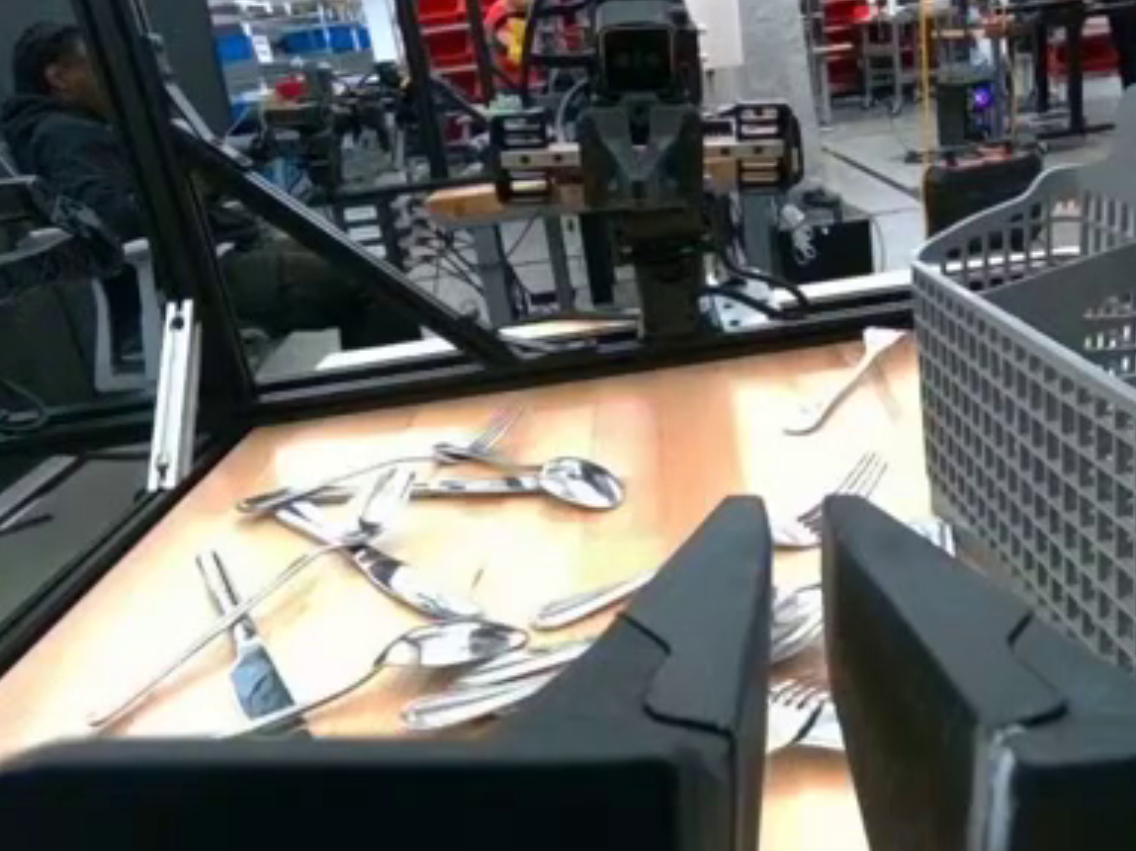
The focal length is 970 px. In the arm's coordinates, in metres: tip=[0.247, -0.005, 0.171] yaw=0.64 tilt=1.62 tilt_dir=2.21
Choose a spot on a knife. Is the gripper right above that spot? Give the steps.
Knife: at (265, 698)
Going straight down, the gripper lands: below the picture
Error right in the picture ≈ -0.210 m
Error up in the picture ≈ 0.229 m
Picture right, in the arm's axes = (cos(yaw), sin(yaw)) = (cos(0.64), sin(0.64)) = (0.802, 0.597)
Picture up, in the arm's axes = (-sin(yaw), cos(yaw)) = (-0.597, 0.802)
Move = error right * picture right + error up * picture up = -0.210 * (0.802, 0.597) + 0.229 * (-0.597, 0.802) = (-0.305, 0.058) m
Target = tip + move = (0.247, -0.005) + (-0.305, 0.058) = (-0.058, 0.053) m
Distance to move = sqrt((-0.305)^2 + 0.058^2) = 0.310 m
Lined up (within 0.02 m)? 0.310 >= 0.02, so no
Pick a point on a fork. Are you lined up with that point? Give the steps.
Fork: at (793, 529)
Going straight down, the gripper lands: below the picture
Error right in the picture ≈ 0.011 m
Error up in the picture ≈ 0.318 m
Picture right, in the arm's axes = (cos(yaw), sin(yaw)) = (cos(0.64), sin(0.64)) = (0.802, 0.597)
Picture up, in the arm's axes = (-sin(yaw), cos(yaw)) = (-0.597, 0.802)
Move = error right * picture right + error up * picture up = 0.011 * (0.802, 0.597) + 0.318 * (-0.597, 0.802) = (-0.181, 0.262) m
Target = tip + move = (0.247, -0.005) + (-0.181, 0.262) = (0.066, 0.257) m
Distance to move = sqrt((-0.181)^2 + 0.262^2) = 0.318 m
Lined up (within 0.02 m)? 0.318 >= 0.02, so no
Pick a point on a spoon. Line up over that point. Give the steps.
Spoon: at (568, 478)
Going straight down, the gripper lands: below the picture
Error right in the picture ≈ -0.107 m
Error up in the picture ≈ 0.395 m
Picture right, in the arm's axes = (cos(yaw), sin(yaw)) = (cos(0.64), sin(0.64)) = (0.802, 0.597)
Picture up, in the arm's axes = (-sin(yaw), cos(yaw)) = (-0.597, 0.802)
Move = error right * picture right + error up * picture up = -0.107 * (0.802, 0.597) + 0.395 * (-0.597, 0.802) = (-0.322, 0.253) m
Target = tip + move = (0.247, -0.005) + (-0.322, 0.253) = (-0.075, 0.248) m
Distance to move = sqrt((-0.322)^2 + 0.253^2) = 0.410 m
Lined up to begin with (within 0.02 m)? 0.410 >= 0.02, so no
